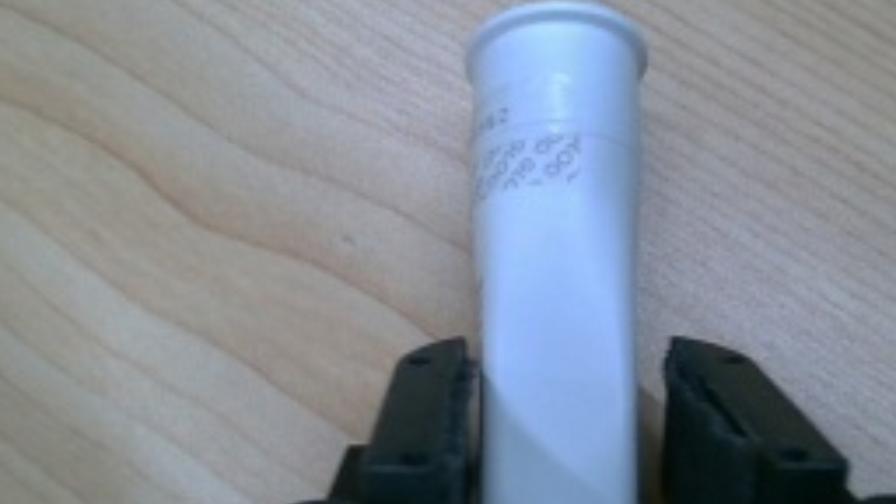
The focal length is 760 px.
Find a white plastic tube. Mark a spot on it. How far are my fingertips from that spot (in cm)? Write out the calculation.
Where the fingertips would meet: at (563, 390), depth: about 11.2 cm
White plastic tube: at (558, 57), depth: about 10.0 cm
Forward = object depth - fingertip depth = 10.0 - 11.2 = -1.2 cm
Right of the fingertips: about -0.2 cm
Down from the fingertips: about -4.5 cm
Total distance = sqrt(forward^2 + right^2 + down^2) = sqrt((-1.2)^2 + (-0.2)^2 + (-4.5)^2) = 4.7 cm
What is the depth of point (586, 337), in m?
0.095
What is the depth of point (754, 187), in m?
0.123
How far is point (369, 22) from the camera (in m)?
0.130
